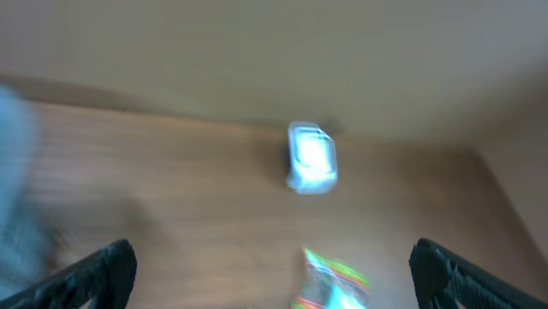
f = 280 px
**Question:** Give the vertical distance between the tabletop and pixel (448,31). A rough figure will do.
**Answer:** Relative to the tabletop, the height of pixel (448,31) is 340 millimetres.

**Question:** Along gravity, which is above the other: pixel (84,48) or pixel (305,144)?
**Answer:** Of pixel (84,48) and pixel (305,144), pixel (84,48) is higher.

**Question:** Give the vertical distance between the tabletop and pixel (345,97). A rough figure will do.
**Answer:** Measured up from the tabletop, pixel (345,97) is at 127 millimetres.

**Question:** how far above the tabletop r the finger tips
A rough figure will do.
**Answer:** The fingertips are 428 millimetres off the tabletop.

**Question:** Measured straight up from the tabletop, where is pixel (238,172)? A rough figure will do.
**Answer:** Measured up from the tabletop, pixel (238,172) is at 0 millimetres.

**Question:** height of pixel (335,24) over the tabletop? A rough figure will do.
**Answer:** Pixel (335,24) is 292 millimetres above the tabletop.

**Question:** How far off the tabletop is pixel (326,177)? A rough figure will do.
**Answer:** Pixel (326,177) is 51 millimetres above the tabletop.

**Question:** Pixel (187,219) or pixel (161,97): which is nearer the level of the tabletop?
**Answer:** The one that's lower is pixel (187,219).

